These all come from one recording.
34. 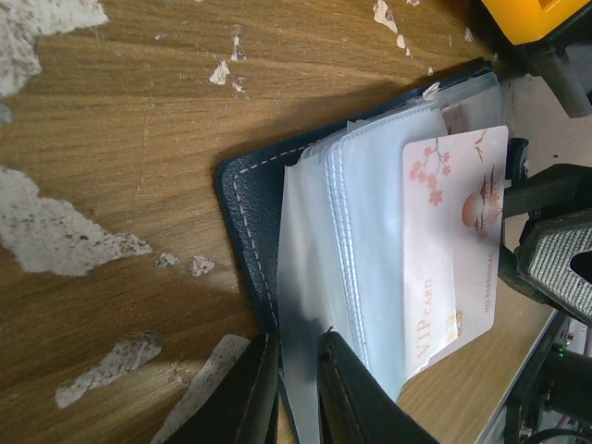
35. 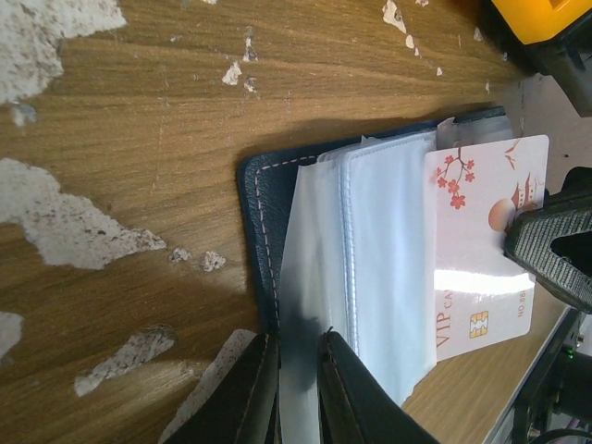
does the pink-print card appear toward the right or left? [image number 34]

right

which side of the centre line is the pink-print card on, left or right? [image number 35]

right

